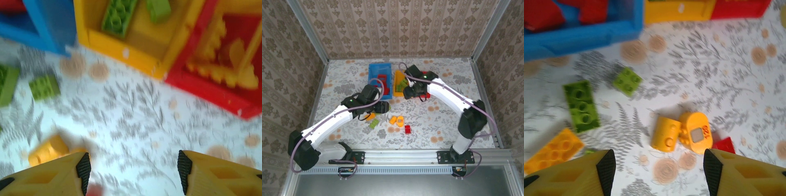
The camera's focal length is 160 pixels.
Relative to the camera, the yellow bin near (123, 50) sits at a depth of 195 mm.
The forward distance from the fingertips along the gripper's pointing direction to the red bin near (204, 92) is 104 mm.
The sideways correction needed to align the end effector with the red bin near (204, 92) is 86 mm right.
